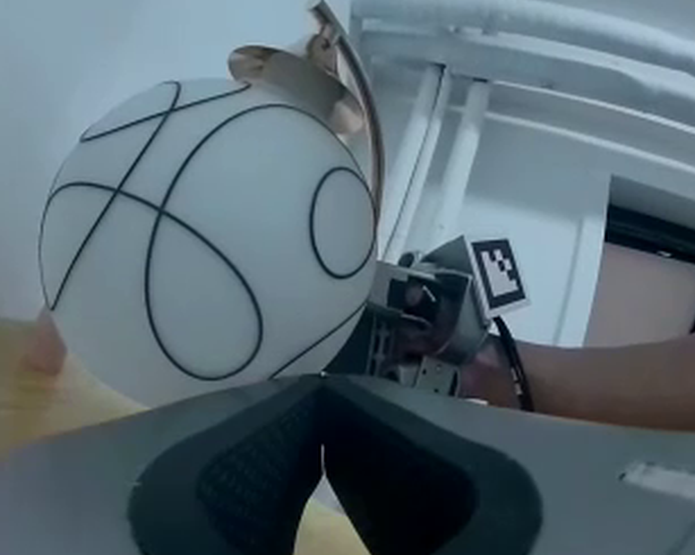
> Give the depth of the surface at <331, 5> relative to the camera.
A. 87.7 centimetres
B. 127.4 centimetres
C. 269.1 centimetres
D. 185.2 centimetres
A
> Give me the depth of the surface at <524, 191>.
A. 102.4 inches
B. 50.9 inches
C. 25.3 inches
B
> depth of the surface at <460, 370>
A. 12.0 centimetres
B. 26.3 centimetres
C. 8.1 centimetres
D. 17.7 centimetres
B
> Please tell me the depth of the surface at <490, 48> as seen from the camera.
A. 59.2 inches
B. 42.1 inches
B
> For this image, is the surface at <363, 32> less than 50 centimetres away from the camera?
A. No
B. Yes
A
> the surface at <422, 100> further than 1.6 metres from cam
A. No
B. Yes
A
